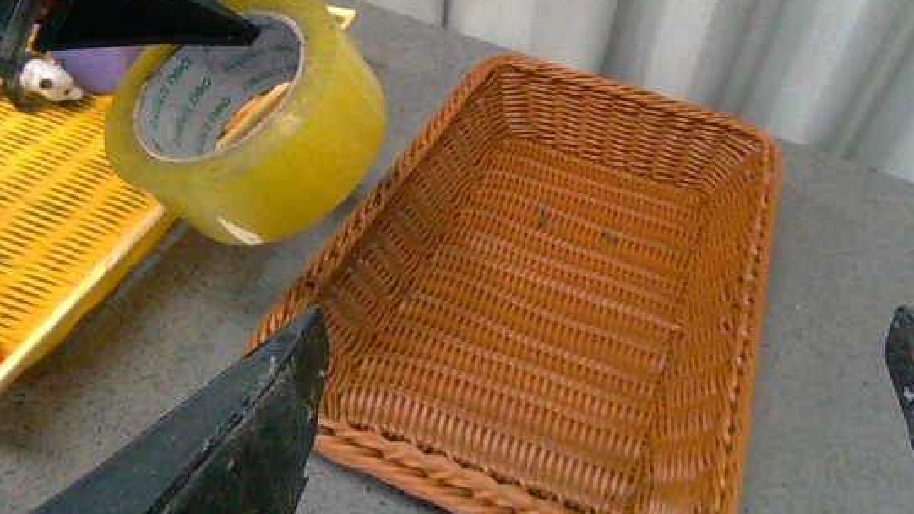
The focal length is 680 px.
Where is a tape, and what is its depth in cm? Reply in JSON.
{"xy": [255, 190], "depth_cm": 27.0}
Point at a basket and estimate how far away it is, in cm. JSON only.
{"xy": [541, 296], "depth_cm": 43.8}
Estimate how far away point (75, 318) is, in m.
0.368
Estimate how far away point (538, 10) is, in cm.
64.8
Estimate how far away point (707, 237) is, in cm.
49.2
